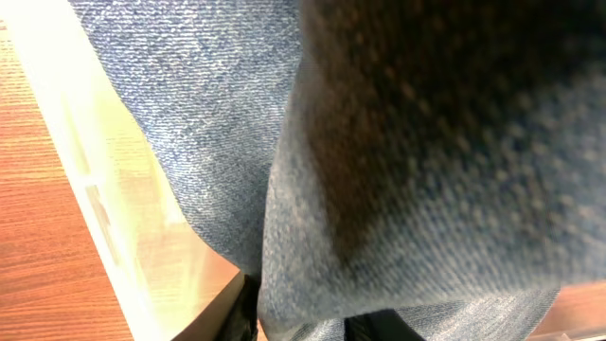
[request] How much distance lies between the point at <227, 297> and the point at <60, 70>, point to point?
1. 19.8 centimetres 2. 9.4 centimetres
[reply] 1.
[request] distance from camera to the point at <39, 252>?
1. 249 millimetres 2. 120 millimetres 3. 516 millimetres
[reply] 1.
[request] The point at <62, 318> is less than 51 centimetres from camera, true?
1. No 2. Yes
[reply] 2.
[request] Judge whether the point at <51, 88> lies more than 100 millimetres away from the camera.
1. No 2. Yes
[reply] 2.
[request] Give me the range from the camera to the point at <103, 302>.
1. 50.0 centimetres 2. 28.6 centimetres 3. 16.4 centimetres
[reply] 2.
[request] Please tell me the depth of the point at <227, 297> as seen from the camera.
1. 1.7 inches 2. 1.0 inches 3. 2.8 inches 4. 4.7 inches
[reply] 3.
